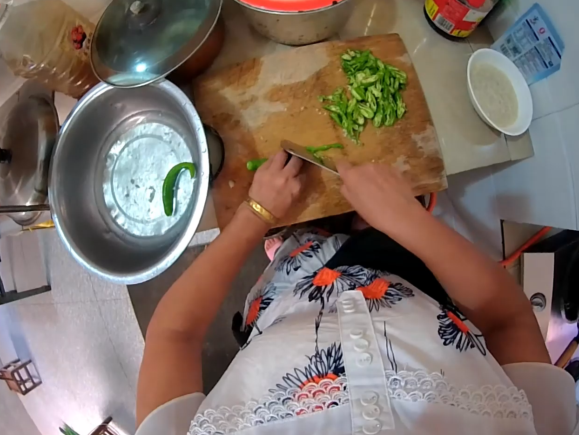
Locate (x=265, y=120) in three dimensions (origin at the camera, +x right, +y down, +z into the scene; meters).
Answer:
(-0.038, -0.158, 0.445)

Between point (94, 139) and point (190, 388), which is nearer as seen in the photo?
point (190, 388)

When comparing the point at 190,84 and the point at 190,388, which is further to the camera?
the point at 190,84

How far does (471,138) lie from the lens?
44.1 cm

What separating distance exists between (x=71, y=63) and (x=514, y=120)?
844 millimetres

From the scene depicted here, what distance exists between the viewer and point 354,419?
6.39 inches

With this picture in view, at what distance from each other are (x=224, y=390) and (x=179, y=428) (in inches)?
2.26

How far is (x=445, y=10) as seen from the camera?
0.353m

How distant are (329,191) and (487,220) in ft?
1.816

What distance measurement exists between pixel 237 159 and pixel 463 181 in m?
0.708

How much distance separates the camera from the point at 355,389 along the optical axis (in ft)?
0.618

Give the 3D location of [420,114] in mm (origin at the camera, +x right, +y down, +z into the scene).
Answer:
(226, -171, 424)

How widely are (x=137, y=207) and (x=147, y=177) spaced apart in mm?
59

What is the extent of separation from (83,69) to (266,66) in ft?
1.147

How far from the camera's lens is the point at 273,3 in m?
0.326

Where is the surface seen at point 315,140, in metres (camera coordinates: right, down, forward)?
(0.043, -0.121, 0.444)

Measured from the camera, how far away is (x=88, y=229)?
1.450 feet

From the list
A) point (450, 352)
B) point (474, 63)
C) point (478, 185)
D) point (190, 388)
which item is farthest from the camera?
point (478, 185)

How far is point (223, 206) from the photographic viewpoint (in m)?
0.460

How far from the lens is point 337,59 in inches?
16.95

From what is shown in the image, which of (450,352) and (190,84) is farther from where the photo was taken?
(190,84)

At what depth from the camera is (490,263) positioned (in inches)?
10.14

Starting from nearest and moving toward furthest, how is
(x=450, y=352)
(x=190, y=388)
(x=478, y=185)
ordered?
(x=450, y=352)
(x=190, y=388)
(x=478, y=185)
